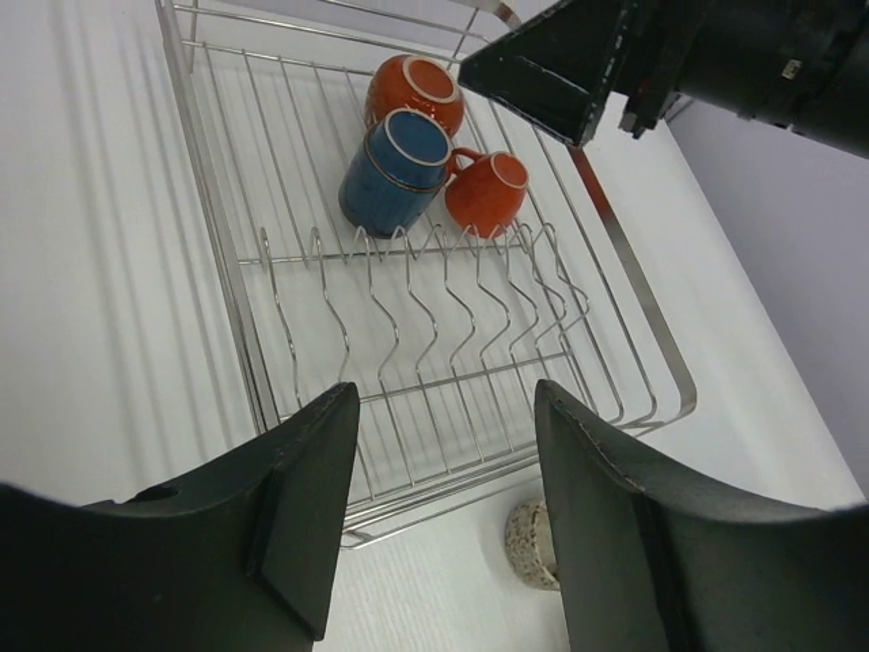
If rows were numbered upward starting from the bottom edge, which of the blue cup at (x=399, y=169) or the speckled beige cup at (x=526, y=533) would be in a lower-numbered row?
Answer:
the speckled beige cup
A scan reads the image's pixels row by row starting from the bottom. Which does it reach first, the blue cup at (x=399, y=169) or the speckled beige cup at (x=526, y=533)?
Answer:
the speckled beige cup
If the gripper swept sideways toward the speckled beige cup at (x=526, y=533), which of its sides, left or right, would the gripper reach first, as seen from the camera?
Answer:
left
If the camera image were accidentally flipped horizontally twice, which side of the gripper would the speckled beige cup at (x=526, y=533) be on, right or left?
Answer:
right
